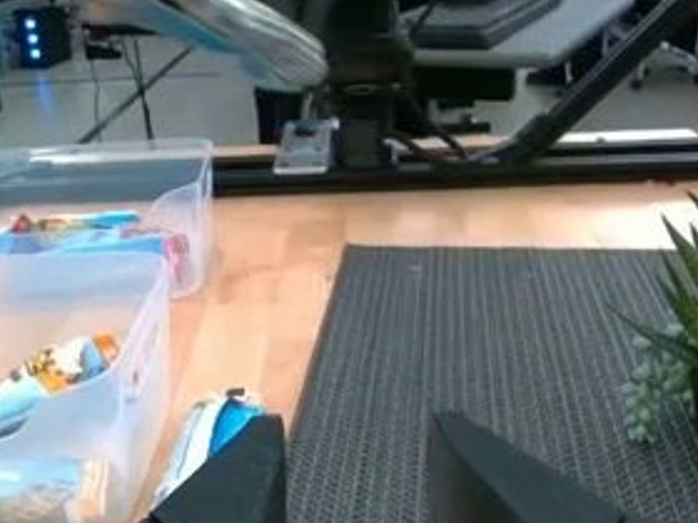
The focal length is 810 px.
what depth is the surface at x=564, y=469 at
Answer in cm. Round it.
That's 38 centimetres.

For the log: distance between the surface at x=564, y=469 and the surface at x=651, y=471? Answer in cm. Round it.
Best guess: 4 centimetres.

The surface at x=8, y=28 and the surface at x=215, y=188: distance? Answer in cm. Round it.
Somewhere around 487 centimetres.

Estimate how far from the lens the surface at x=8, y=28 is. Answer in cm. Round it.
The depth is 496 centimetres.

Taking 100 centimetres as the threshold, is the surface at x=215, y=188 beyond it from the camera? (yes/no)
no

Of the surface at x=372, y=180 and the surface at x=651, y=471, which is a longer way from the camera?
That's the surface at x=372, y=180.

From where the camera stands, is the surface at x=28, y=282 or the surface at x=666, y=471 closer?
That would be the surface at x=666, y=471.

